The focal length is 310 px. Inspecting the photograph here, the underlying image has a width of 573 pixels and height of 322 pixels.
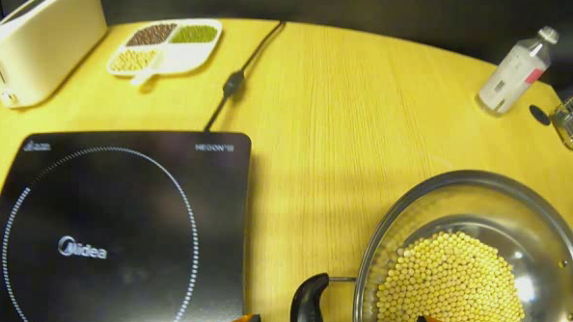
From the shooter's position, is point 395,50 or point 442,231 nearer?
point 442,231

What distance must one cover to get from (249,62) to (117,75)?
20.2 centimetres

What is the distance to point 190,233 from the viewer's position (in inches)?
8.67

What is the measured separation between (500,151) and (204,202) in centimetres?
37.8

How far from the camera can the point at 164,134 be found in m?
0.274

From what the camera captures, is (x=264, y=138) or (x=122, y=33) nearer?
(x=264, y=138)

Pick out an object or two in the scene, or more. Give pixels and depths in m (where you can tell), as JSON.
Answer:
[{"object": "white toaster", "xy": [38, 40]}, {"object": "bottle", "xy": [517, 71], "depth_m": 0.312}, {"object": "black induction cooktop", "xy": [110, 248], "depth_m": 0.206}, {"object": "divided dish", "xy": [165, 45], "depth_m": 0.423}, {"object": "steel pot", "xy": [486, 214], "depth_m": 0.241}]

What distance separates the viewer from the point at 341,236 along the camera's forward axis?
270 millimetres

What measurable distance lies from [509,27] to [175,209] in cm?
58.3

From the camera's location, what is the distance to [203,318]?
182 millimetres

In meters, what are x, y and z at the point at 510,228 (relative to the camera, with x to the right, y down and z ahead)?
(0.215, 0.070, 0.235)

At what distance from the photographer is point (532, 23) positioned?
1.189ft

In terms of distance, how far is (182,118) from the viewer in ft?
1.146

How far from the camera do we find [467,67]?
462 mm

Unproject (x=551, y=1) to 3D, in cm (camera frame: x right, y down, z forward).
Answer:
(40.9, -33.4, 30.2)

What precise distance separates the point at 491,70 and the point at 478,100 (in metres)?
0.145

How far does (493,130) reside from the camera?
0.375 meters

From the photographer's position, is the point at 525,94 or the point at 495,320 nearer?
the point at 495,320
